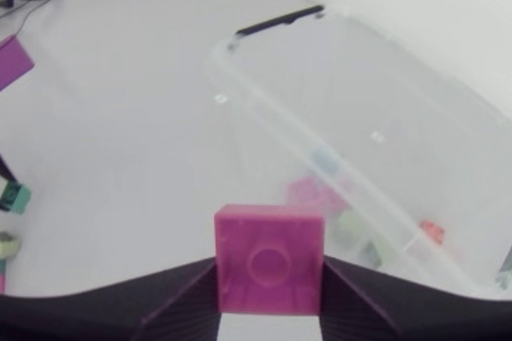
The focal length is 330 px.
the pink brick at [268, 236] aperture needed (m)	0.031
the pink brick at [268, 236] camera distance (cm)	9.2
